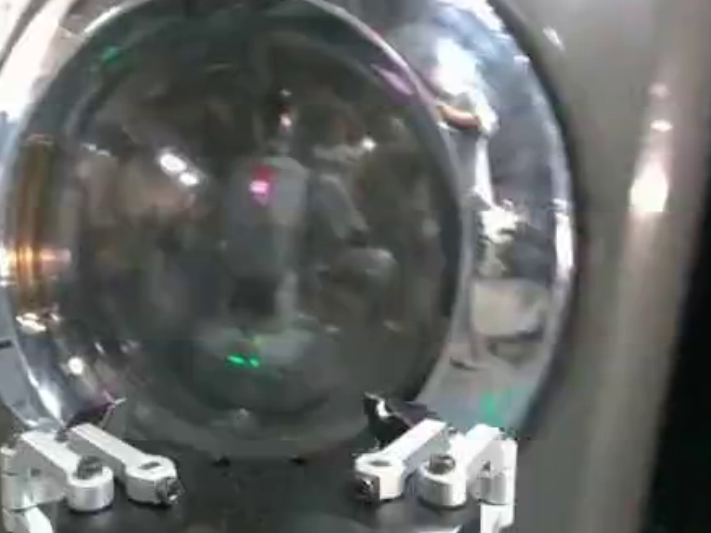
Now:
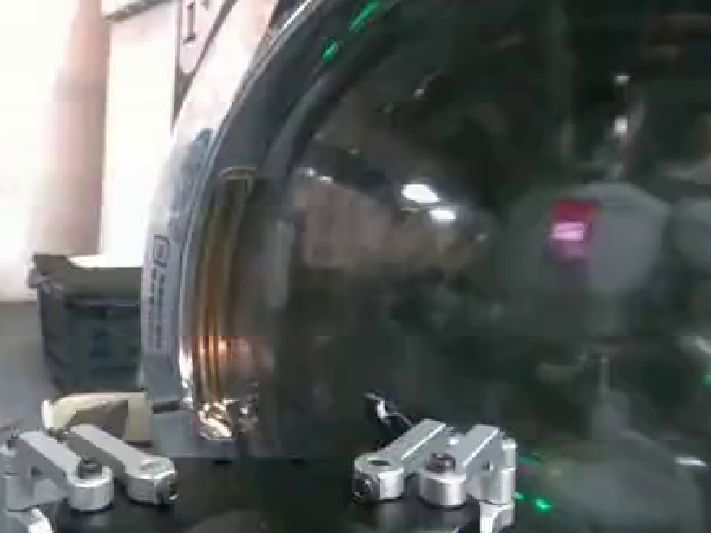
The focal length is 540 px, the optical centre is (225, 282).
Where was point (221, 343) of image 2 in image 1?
[30, 267]
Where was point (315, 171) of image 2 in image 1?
[96, 142]
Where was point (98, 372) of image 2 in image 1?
out of view
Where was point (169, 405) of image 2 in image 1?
out of view
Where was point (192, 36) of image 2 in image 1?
out of view
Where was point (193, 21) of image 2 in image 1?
out of view
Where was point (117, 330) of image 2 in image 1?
out of view
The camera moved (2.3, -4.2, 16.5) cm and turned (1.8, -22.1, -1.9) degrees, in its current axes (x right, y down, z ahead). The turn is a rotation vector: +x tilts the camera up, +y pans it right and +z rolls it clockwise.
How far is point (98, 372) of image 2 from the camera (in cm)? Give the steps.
Match in image 1: out of view, so can't triangulate
Depth by eye ~ 174.5 cm
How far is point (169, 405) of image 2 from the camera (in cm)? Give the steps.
Match in image 1: out of view, so can't triangulate
Depth by eye ~ 41.3 cm
